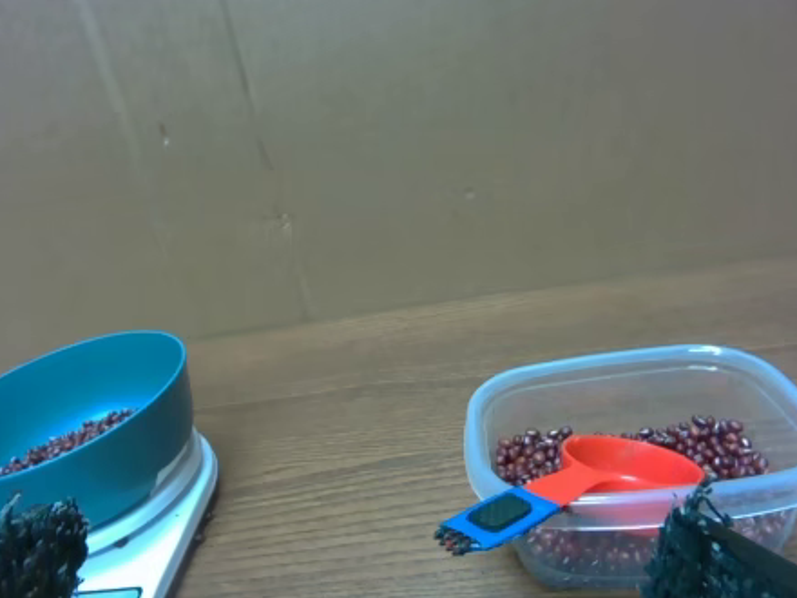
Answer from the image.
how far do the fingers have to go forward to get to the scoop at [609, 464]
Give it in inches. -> about 6.2 inches
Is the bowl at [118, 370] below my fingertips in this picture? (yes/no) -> no
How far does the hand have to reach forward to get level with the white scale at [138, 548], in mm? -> about 187 millimetres
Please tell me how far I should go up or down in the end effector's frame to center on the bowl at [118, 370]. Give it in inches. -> 5.8 inches down
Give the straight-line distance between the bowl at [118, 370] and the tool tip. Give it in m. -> about 0.400 metres
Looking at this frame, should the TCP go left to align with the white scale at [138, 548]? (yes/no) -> yes
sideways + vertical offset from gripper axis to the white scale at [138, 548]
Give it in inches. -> 5.5 inches left / 7.7 inches down
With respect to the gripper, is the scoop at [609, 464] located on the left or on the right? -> right
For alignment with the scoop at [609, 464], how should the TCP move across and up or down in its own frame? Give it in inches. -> 4.4 inches right / 4.3 inches down
